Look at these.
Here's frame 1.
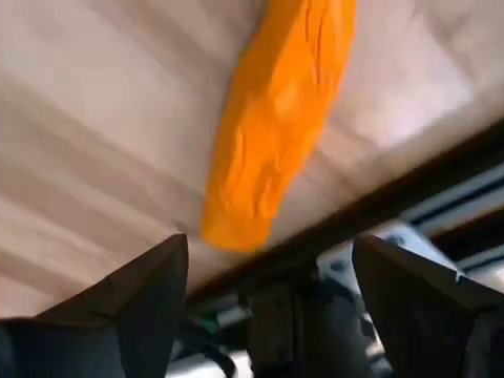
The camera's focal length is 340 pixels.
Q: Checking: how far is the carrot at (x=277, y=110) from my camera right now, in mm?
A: 123 mm
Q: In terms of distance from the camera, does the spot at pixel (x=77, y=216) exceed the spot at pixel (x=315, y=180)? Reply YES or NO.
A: YES
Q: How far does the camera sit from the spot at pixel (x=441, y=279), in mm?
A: 74 mm
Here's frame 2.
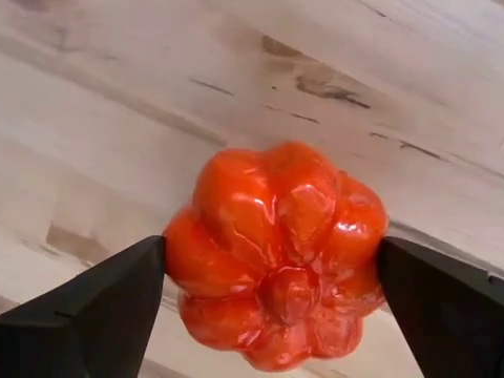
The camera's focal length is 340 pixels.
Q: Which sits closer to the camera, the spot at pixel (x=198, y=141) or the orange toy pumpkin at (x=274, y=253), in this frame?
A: the orange toy pumpkin at (x=274, y=253)
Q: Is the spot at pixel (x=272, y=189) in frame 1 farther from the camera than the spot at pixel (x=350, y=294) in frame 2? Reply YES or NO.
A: YES
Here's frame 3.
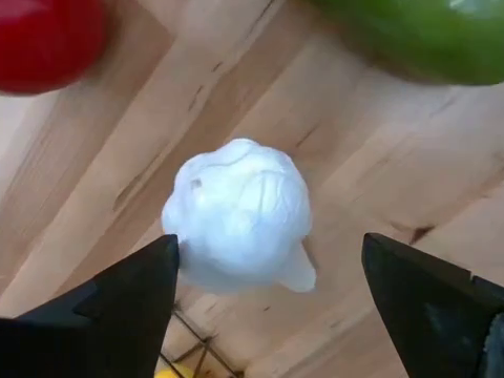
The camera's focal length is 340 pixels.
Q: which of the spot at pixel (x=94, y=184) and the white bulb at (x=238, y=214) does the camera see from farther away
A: the spot at pixel (x=94, y=184)
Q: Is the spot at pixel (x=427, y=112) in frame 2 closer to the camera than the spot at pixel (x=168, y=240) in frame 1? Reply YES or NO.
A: NO
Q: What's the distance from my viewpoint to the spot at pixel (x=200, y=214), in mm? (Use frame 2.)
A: 102 mm
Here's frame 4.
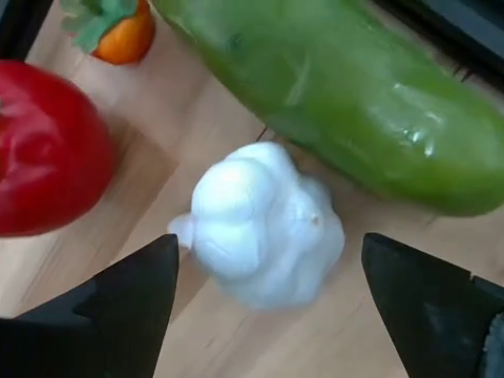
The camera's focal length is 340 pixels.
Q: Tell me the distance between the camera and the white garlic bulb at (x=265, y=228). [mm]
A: 118 mm
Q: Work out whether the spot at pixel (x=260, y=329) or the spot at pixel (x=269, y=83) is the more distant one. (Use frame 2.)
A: the spot at pixel (x=269, y=83)
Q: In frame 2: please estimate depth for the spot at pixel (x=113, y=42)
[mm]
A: 137 mm
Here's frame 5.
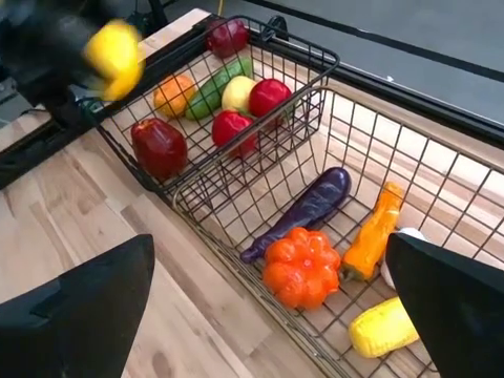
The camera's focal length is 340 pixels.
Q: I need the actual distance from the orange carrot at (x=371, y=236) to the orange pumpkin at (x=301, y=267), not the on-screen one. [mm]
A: 89 mm
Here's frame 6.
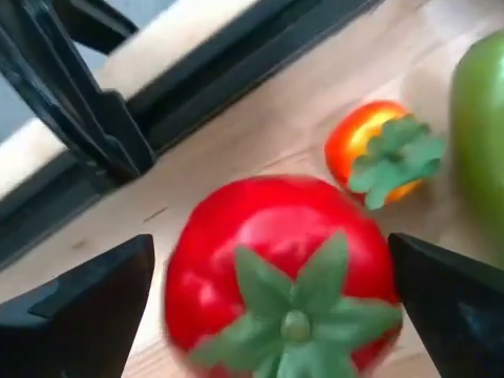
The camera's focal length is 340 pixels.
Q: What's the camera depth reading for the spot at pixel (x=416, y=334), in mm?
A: 142 mm
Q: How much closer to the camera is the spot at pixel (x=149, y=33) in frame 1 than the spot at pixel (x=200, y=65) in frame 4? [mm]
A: 28 mm
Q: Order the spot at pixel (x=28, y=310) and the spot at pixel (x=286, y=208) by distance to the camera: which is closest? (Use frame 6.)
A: the spot at pixel (x=28, y=310)
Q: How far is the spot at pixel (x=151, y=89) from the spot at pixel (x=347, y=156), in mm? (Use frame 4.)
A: 99 mm
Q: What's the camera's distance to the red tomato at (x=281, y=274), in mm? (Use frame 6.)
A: 86 mm
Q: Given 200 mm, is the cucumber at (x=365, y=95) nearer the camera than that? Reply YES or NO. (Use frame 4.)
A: YES
